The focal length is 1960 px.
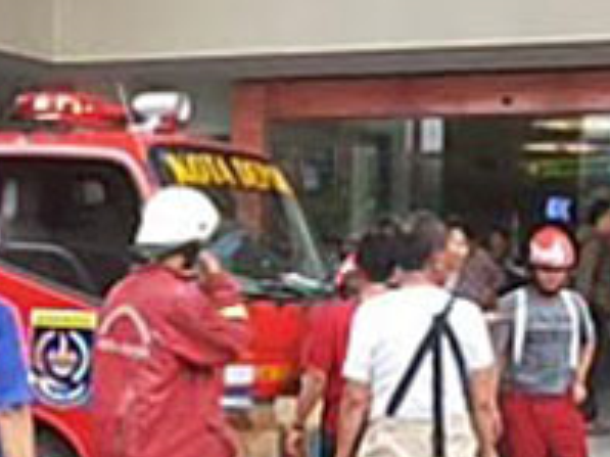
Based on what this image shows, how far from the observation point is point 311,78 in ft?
55.6

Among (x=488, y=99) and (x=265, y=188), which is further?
(x=488, y=99)

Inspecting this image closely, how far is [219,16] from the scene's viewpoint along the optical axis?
1584cm

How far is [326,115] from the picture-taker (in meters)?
17.0

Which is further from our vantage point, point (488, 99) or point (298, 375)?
point (488, 99)

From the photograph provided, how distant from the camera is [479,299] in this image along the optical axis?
8.85 metres

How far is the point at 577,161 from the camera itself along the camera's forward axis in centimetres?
1639

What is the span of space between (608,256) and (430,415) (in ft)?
28.1

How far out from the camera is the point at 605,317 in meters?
13.1

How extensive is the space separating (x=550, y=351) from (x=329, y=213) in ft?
28.9

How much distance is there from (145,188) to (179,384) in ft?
5.16

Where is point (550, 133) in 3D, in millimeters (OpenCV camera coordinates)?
(1978, -781, 16513)

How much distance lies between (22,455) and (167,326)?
5.28ft

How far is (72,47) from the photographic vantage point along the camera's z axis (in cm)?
1610

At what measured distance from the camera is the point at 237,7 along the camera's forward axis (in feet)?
51.8

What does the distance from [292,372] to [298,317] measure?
24cm

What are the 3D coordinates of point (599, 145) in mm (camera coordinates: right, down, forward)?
(2341, -673, 16353)

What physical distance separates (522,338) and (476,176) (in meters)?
8.48

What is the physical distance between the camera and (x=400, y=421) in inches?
224

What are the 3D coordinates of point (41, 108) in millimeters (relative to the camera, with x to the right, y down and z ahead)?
(-1104, -504, 8237)
